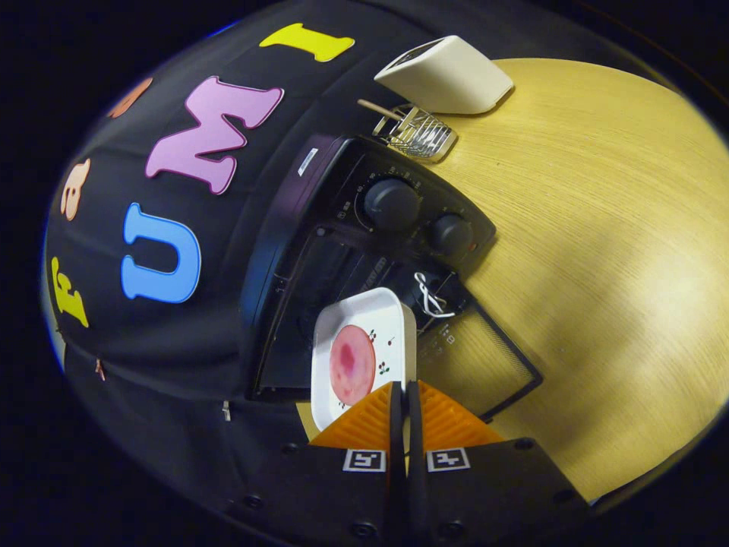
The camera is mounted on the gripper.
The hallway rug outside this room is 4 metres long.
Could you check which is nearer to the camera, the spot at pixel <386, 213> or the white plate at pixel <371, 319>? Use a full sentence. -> Looking at the spot at pixel <386, 213> and the white plate at pixel <371, 319>, what sits nearer the lens is the spot at pixel <386, 213>.
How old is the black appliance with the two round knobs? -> I can't tell the appliance's age from this photo.
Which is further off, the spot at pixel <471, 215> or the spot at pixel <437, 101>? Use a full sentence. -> Comparing how far the spot at pixel <471, 215> and the spot at pixel <437, 101> are from the camera, the farther is the spot at pixel <437, 101>.
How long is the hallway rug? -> 4 metres
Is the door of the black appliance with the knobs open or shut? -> Open
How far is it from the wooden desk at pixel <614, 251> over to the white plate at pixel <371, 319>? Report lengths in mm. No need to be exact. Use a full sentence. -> The vector from the wooden desk at pixel <614, 251> to the white plate at pixel <371, 319> has a length of 229 mm.
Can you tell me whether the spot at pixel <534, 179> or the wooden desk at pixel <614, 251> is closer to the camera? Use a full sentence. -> In the comparison between the spot at pixel <534, 179> and the wooden desk at pixel <614, 251>, the closer to the camera is the wooden desk at pixel <614, 251>.
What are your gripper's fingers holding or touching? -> They are at the edge of a white dish with a pinkish round shape on it.
